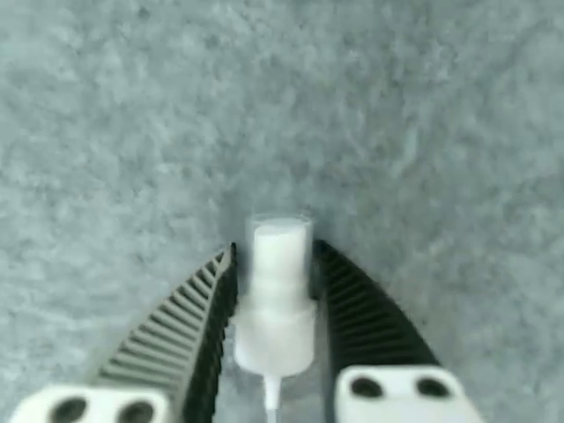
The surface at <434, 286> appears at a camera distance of 13.4 centimetres.
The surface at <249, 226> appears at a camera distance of 12.5 centimetres.
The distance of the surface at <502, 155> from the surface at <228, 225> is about 8.8 centimetres.
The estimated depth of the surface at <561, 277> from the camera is 13.5 centimetres.
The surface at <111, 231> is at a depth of 12.3 centimetres.
